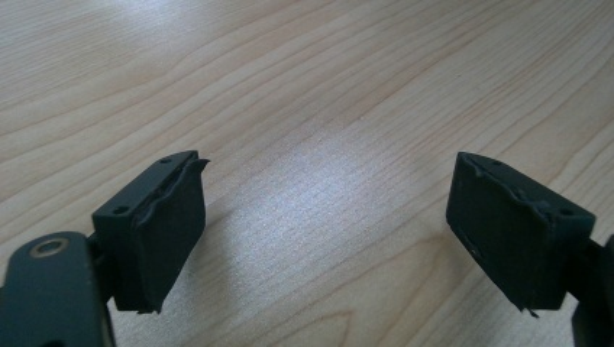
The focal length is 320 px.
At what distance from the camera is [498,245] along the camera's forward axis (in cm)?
7.7

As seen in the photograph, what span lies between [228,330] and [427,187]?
3.28 inches

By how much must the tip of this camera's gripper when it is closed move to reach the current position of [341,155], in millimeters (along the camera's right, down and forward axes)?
(3, -9, 10)

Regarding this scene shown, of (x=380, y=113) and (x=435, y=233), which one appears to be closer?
(x=435, y=233)

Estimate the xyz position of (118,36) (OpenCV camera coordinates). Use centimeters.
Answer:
(-9.1, -6.6, 14.9)

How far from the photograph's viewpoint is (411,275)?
0.334 feet

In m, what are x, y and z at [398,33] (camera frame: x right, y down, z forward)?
(0.045, -0.069, 0.154)

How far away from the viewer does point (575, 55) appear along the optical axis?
0.491 feet

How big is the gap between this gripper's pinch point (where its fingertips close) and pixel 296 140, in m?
0.024

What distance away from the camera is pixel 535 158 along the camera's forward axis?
123 mm

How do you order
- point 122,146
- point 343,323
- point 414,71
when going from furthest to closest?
point 414,71 > point 122,146 > point 343,323

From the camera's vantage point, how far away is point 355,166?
12.0cm

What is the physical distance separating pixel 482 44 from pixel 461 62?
0.062ft

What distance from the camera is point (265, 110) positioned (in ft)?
0.431

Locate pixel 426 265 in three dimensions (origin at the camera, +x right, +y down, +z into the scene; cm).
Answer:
(3.9, 3.0, 10.3)

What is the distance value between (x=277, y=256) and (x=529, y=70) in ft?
0.467

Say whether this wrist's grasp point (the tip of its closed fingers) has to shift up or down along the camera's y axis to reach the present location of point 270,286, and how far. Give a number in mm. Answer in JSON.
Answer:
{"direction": "down", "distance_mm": 34}

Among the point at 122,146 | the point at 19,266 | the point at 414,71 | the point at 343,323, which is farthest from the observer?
the point at 414,71

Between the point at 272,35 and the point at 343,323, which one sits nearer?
the point at 343,323

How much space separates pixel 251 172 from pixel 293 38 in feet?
0.245

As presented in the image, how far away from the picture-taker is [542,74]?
14.4 centimetres

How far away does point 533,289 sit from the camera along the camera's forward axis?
0.068 meters

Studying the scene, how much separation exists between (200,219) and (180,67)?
7.6 cm

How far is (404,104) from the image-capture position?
0.440ft

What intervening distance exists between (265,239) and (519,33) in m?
0.160

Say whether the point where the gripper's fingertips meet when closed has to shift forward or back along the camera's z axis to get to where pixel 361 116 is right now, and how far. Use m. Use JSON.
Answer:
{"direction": "forward", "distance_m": 0.019}
